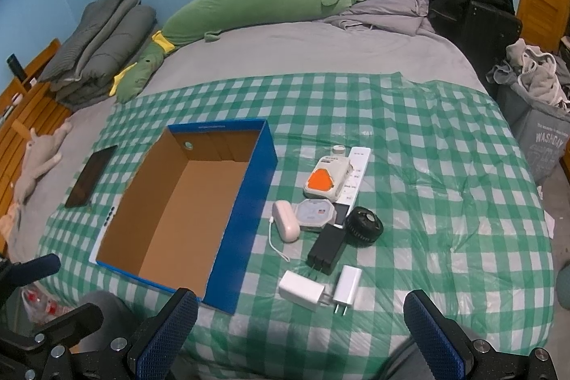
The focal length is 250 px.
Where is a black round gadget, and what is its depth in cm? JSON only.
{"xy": [363, 225], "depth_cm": 35.8}
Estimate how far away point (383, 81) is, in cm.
56.8
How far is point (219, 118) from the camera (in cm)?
58.4
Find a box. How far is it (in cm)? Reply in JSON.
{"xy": [183, 225], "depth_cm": 44.9}
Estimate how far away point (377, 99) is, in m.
0.54
